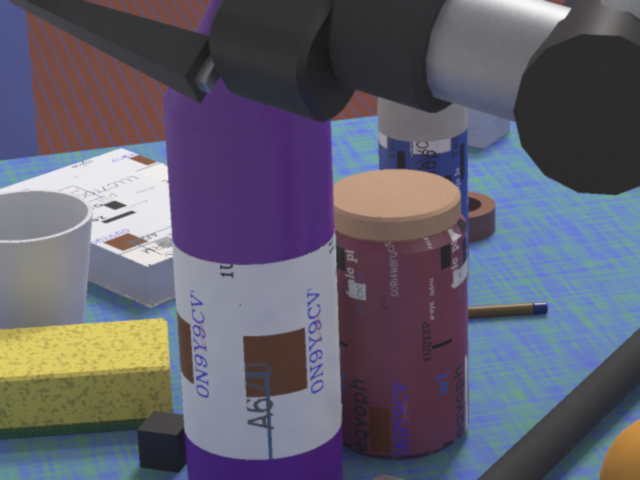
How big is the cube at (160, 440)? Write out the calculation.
Real size ~ 3.5 cm
Opposite edges: (159, 412), (163, 470)
Size in the image = sqrt((163 - 159)**2 + (470 - 412)**2) = 58 px
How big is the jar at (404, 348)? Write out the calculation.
Real size ~ 16.6 cm
Opposite edges: (398, 169), (408, 458)
Size in the image = sqrt((408 - 398)**2 + (458 - 169)**2) = 289 px
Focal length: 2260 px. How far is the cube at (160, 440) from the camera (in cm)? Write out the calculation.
Distance = focal length * real size / size in the image = 2260 * 3.5 / 58 = 136.4 cm
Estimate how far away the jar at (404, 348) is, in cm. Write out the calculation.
Distance = focal length * real size / size in the image = 2260 * 16.6 / 289 = 129.8 cm
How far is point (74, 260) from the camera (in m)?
1.41
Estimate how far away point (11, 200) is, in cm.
146.5
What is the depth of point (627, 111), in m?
0.86
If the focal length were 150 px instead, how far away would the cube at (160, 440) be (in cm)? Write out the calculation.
Distance = focal length * real size / size in the image = 150 * 3.5 / 58 = 9.1 cm
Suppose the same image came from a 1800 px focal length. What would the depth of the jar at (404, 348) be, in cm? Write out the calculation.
Distance = focal length * real size / size in the image = 1800 * 16.6 / 289 = 103.4 cm
